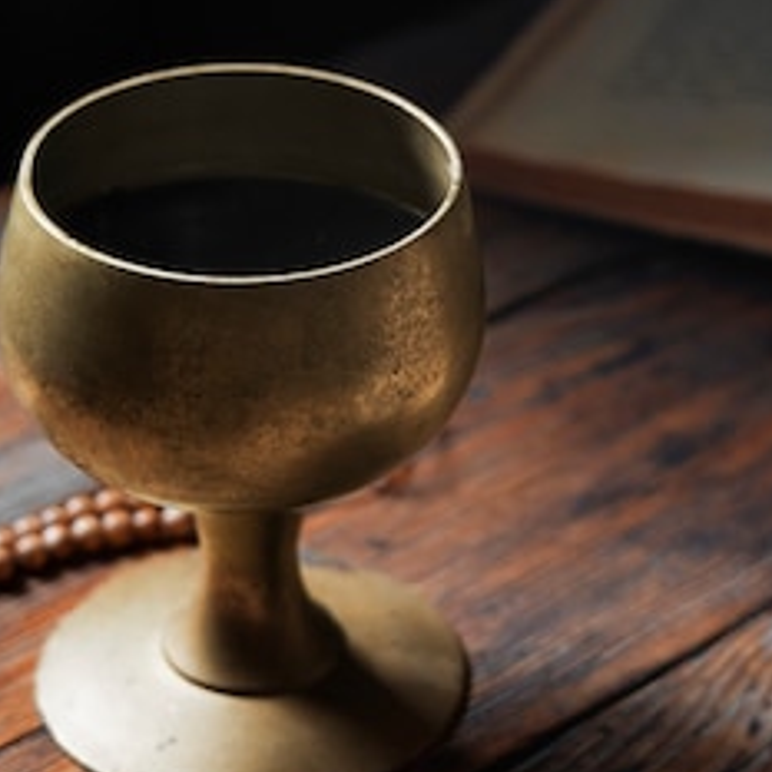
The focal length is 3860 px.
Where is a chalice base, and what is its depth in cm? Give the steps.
Pixel: (250, 730)
Edges: (38, 697), (465, 694)
Size in the image = √((465 - 38)² + (697 - 694)²) = 427 px
Real size ≈ 8.0 cm
Distance from the camera = focal length × real size / size in the image = 3860 × 8.0 / 427 = 72.3 cm
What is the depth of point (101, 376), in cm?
66.0
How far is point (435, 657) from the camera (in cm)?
73.8
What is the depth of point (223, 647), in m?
0.719
